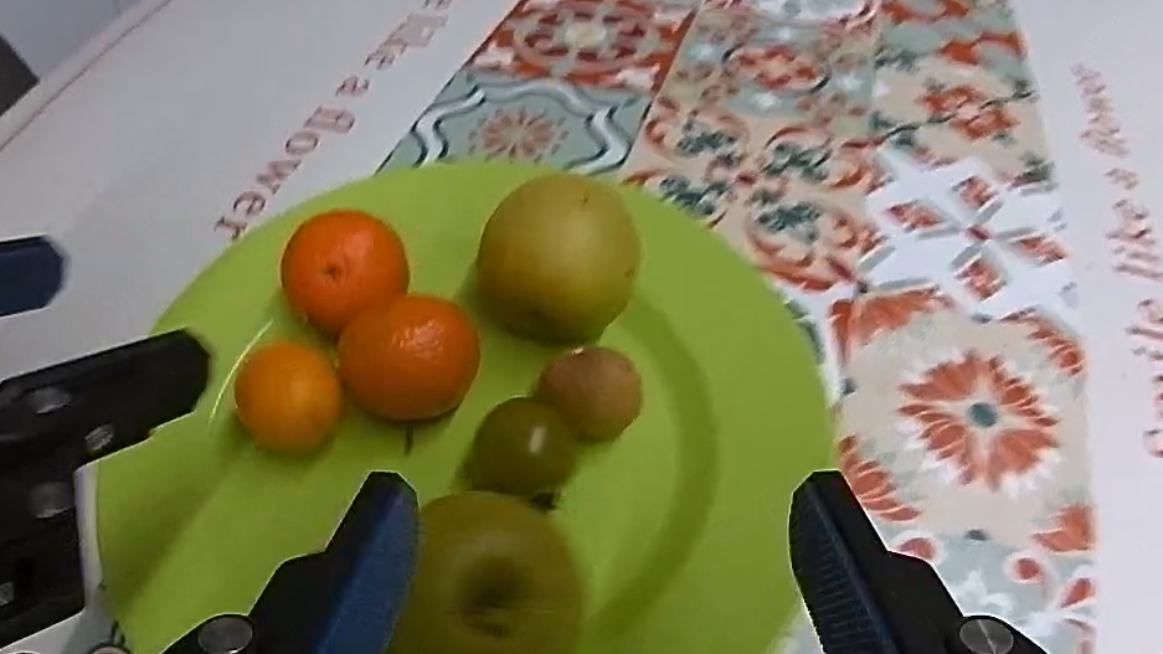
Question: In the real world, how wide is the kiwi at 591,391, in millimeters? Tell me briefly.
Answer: Measured across, the kiwi at 591,391 comes to 27 mm.

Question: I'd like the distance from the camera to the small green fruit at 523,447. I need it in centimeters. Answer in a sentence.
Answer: The distance from the camera to the small green fruit at 523,447 is 19.4 cm.

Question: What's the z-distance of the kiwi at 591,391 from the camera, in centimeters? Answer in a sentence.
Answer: The z-distance from the camera to the kiwi at 591,391 is 20.7 cm.

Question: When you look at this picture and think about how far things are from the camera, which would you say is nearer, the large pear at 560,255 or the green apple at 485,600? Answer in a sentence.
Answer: Of the two, the large pear at 560,255 and the green apple at 485,600, the one nearest the camera is the green apple.

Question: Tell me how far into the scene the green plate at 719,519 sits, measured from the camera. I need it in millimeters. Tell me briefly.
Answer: The depth of the green plate at 719,519 is 194 mm.

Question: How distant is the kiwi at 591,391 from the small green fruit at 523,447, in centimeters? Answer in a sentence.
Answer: The actual distance between the small green fruit at 523,447 and the kiwi at 591,391 is close to 2.5 cm.

